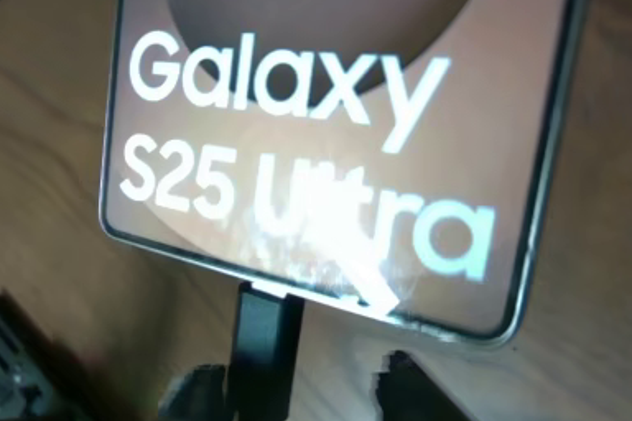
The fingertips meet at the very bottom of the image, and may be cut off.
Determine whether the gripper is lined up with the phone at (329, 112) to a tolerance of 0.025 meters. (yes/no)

no

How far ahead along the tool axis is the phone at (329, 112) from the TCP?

0.6 centimeters

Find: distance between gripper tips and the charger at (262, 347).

1.2 centimeters

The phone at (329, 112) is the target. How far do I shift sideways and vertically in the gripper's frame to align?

right by 0.7 centimeters, up by 5.1 centimeters

